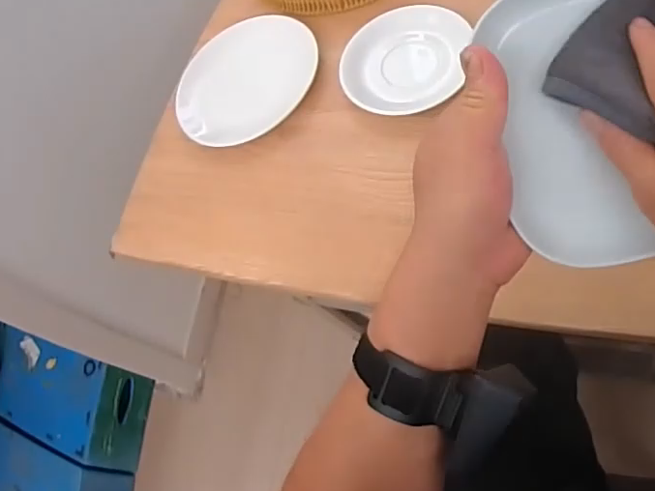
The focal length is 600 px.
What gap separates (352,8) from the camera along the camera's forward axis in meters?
0.653

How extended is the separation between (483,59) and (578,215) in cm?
10.6

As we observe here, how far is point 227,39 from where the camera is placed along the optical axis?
664 millimetres

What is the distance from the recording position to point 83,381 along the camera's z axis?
4.260ft

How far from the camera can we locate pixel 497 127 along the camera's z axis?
0.292m

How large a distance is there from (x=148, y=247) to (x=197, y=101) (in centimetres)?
16.6

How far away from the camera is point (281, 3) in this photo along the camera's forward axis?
26.27 inches

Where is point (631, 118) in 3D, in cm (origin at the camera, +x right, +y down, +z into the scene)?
(15.5, -6.7, 27.4)

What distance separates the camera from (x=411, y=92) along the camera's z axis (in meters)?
0.553

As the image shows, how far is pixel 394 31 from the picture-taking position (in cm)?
57.2

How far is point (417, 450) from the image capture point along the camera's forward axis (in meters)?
0.333

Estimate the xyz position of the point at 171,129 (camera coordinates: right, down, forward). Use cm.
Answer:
(-18.6, -12.6, 66.4)

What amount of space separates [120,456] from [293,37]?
112.0 cm

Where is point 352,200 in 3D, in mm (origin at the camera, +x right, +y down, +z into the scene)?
(23, -41, 547)

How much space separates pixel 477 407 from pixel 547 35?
21.3 cm

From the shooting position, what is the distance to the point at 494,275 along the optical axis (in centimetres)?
31.9
